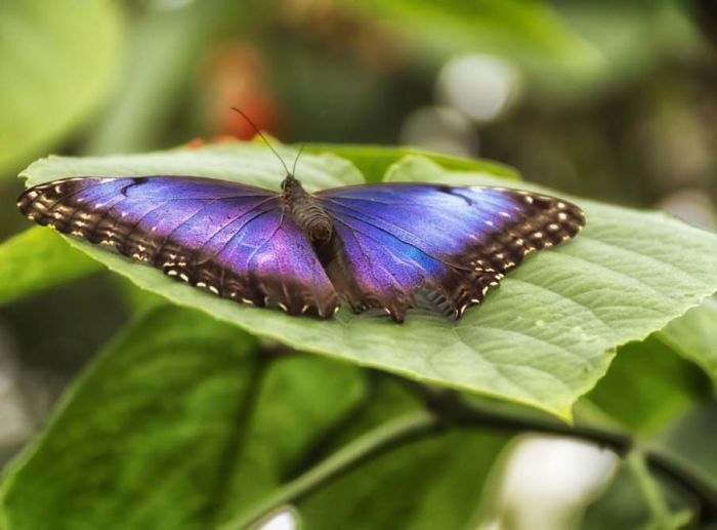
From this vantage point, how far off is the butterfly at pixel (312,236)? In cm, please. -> 36.5 centimetres
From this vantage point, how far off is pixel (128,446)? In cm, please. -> 38.8 centimetres
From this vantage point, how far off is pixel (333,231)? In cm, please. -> 37.0 centimetres
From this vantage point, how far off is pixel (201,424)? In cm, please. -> 40.1 centimetres
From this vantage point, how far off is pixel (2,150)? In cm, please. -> 48.7 centimetres
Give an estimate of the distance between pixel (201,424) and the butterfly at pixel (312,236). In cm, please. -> 6.3 centimetres
